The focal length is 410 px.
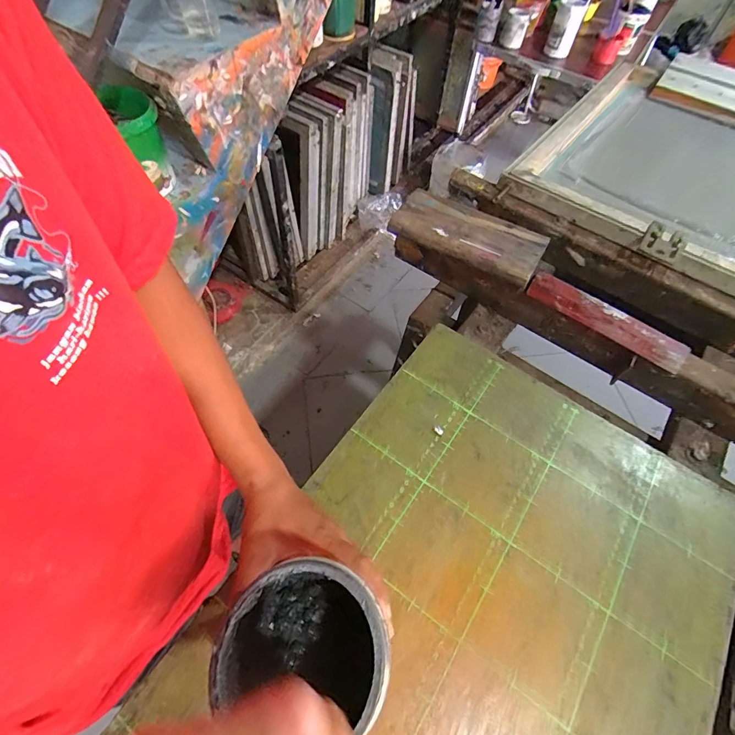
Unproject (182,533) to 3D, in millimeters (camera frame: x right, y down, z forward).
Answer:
(-151, 136, 333)

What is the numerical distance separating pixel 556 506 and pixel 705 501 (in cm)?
16.4

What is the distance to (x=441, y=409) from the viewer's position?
0.47 metres

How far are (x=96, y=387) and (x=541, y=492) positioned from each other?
0.41 metres

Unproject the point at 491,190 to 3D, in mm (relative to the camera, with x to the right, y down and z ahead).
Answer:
(191, -274, 628)

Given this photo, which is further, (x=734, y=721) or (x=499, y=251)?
(x=734, y=721)

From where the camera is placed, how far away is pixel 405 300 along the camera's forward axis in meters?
1.71

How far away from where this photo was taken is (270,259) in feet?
5.02

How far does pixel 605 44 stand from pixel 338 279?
1307mm

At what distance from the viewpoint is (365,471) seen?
1.415 feet

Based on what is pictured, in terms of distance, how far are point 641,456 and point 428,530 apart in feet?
0.85

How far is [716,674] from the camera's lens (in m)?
0.35

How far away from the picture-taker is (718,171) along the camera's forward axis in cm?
85.0

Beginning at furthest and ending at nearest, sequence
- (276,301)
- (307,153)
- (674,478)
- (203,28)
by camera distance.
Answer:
(276,301), (307,153), (203,28), (674,478)

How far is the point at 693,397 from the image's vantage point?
472 mm

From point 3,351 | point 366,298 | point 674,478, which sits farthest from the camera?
point 366,298

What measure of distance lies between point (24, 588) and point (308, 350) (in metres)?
1.40

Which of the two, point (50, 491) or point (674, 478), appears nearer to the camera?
point (50, 491)

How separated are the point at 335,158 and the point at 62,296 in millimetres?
1391

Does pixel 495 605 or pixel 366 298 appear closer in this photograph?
pixel 495 605

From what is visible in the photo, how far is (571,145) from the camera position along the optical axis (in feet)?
2.29

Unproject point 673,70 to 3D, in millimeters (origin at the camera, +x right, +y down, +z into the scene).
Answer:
(643, -625, 856)

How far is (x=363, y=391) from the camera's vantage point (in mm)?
1485
